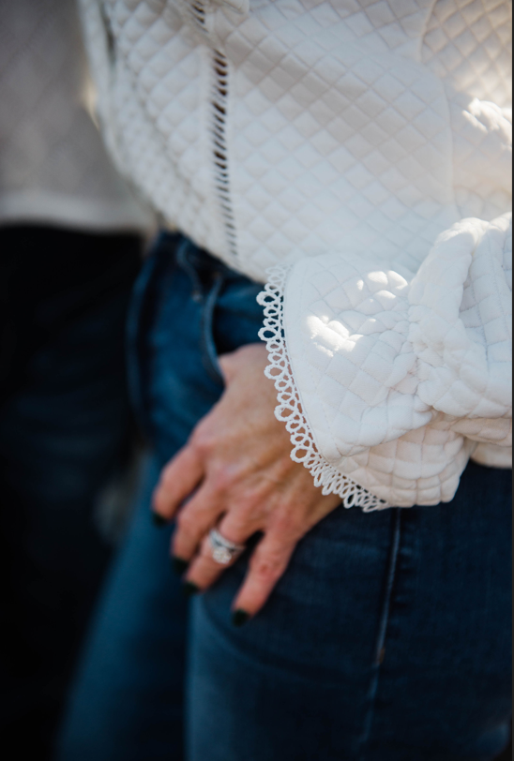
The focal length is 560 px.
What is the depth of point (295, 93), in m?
0.307
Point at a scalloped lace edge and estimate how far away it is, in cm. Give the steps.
Pixel: (294, 407)
Endpoints: (268, 270), (345, 506)
Apparent size = sqrt((345 - 268)^2 + (506 - 270)^2) = 248 px
True size ≈ 13.0 cm
Depth = focal length * true size / apparent size = 560 * 13.0 / 248 = 29.4 cm
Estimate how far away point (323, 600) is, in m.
0.348
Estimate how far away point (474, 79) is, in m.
0.315
